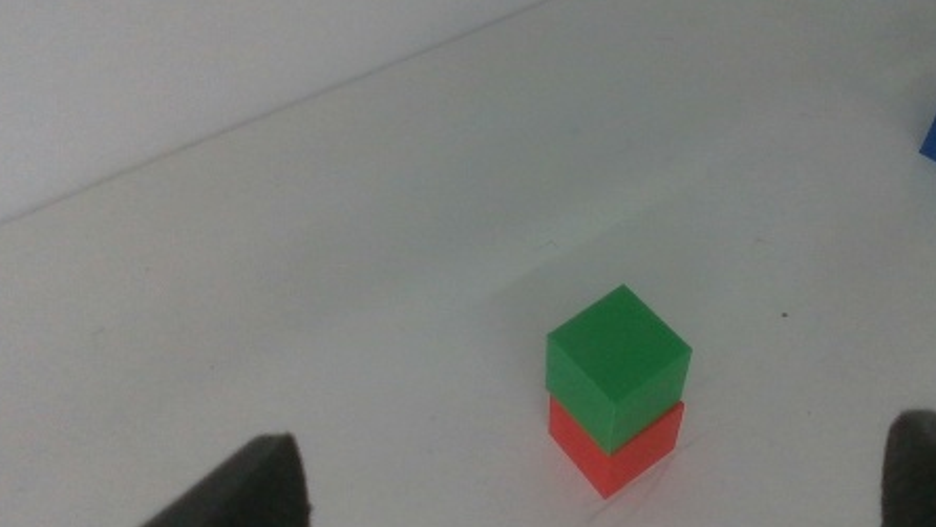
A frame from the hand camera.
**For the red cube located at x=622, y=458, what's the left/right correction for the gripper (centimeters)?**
right by 2.2 centimeters

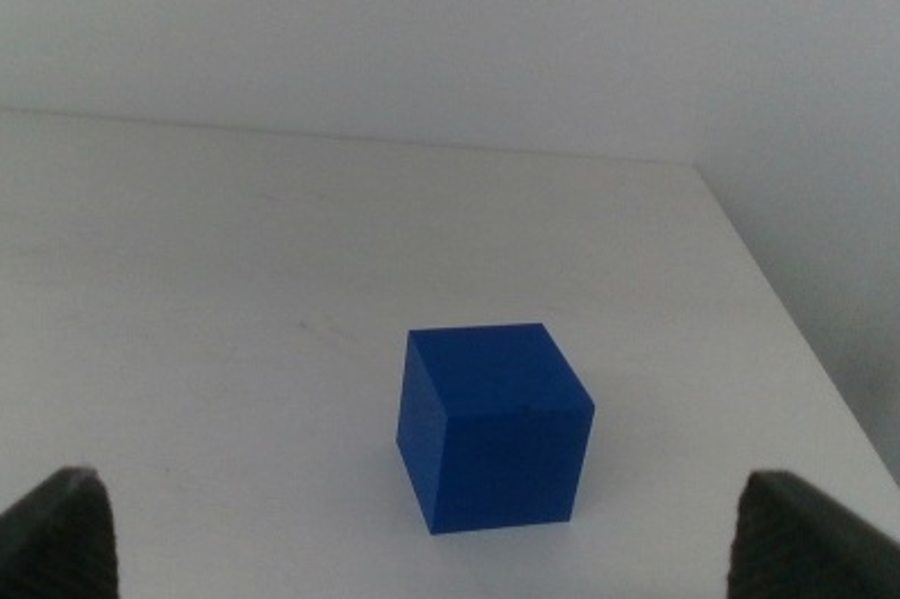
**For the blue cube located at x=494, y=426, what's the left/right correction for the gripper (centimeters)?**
right by 3.0 centimeters

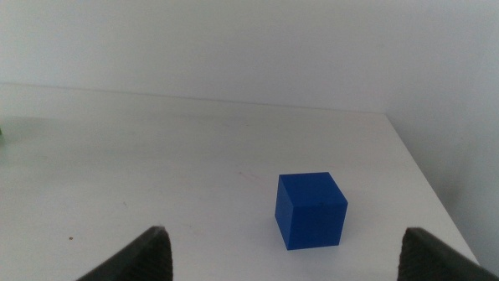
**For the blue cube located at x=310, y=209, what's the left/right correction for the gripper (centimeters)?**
right by 2.9 centimeters

